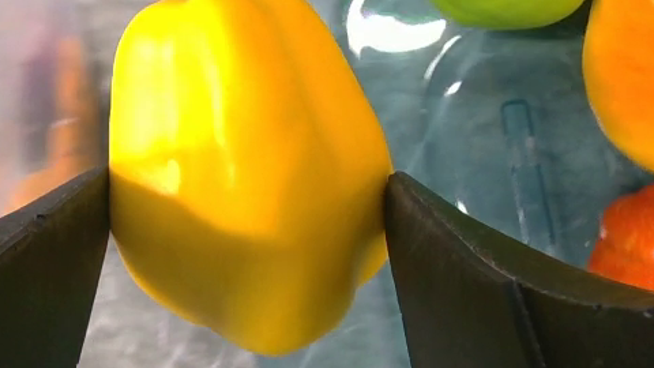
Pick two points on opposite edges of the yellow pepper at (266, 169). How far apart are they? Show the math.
Actual size: about 6.9 cm
Opposite edges: (111, 169), (390, 169)
Size in the image = 390 - 111 = 279 px
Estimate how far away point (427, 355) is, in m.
0.11
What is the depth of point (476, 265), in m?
0.08
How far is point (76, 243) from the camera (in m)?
0.12
